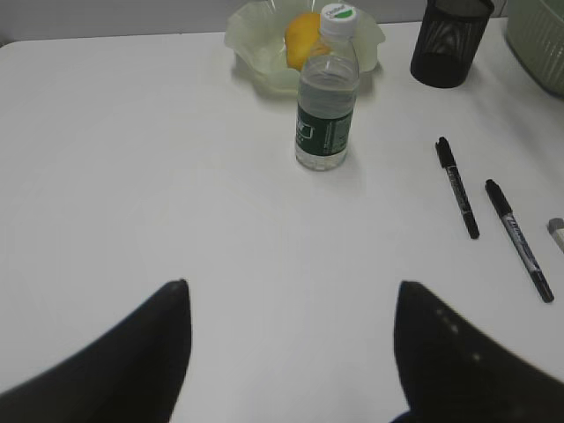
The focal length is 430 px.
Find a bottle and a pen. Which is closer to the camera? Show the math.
Bottle: at (330, 70), depth ≈ 40.0 cm
Pen: at (504, 211), depth ≈ 44.9 cm
Depths: 40.0 < 44.9
Closer to the camera: bottle
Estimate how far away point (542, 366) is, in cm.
35.3
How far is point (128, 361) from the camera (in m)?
0.079
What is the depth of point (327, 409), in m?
0.327
